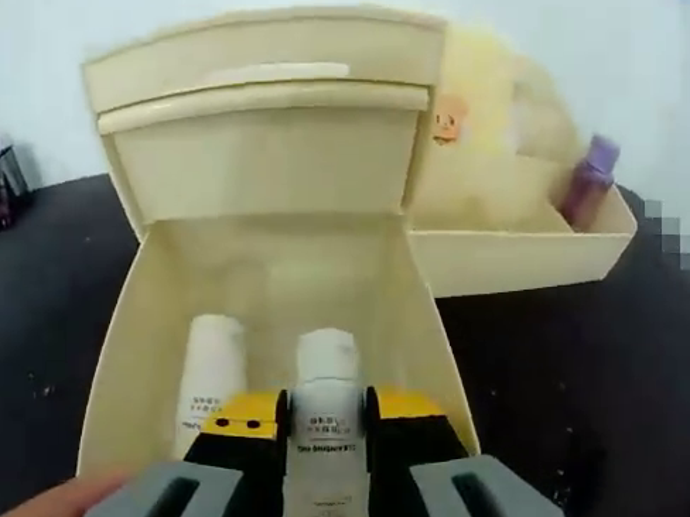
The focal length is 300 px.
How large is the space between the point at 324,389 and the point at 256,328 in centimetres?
6.5

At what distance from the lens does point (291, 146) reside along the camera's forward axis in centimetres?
10.3

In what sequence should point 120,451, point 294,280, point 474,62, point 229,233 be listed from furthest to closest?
point 474,62 → point 294,280 → point 229,233 → point 120,451

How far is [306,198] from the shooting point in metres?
0.121

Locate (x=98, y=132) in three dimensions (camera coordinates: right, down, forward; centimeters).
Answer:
(-9.6, -5.1, 8.0)

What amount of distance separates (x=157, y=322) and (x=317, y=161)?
10.0 cm

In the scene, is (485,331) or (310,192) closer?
(310,192)

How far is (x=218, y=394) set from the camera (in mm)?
104

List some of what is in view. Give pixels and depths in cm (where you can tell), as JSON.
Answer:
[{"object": "cream organiser box", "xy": [270, 72], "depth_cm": 8.1}, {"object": "side tray", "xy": [526, 247], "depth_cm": 15.3}, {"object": "white cosmetic bottle", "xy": [325, 397], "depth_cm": 10.3}, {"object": "purple bottle", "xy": [587, 180]}, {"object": "open cream drawer", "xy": [417, 288], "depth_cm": 11.9}]

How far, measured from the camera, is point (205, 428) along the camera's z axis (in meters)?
0.074

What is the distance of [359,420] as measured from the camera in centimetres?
10.1

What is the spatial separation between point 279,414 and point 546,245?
6.63 inches

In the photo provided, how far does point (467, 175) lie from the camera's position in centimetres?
18.6

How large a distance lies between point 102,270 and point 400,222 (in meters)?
0.219

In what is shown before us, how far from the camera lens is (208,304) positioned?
0.161m

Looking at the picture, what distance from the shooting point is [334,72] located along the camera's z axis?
8.3cm

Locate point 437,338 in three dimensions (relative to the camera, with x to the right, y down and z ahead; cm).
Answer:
(3.3, 2.8, 10.0)
